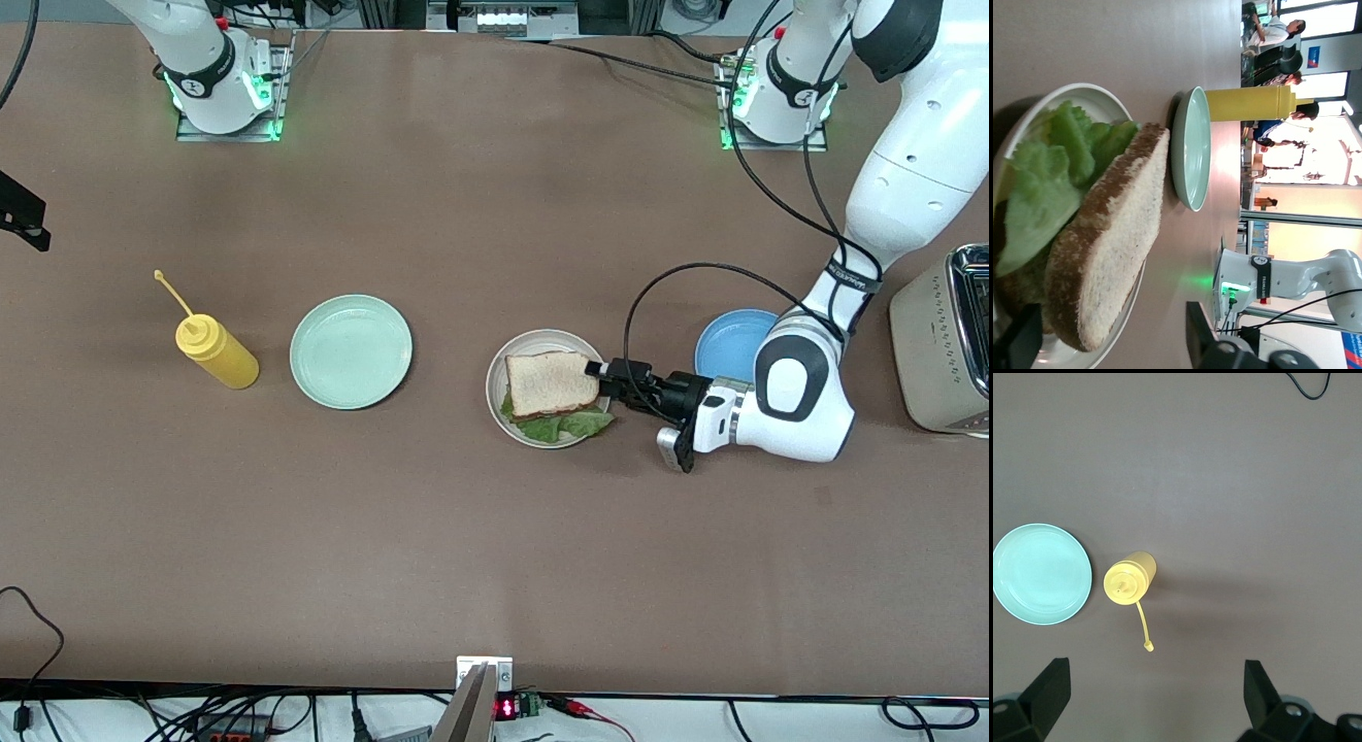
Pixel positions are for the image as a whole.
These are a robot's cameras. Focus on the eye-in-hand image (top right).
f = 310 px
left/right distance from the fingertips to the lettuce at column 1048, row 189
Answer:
left 30 millimeters
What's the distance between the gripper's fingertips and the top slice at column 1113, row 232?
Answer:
roughly 45 millimeters
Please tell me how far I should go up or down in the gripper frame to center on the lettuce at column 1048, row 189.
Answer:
up 67 millimeters
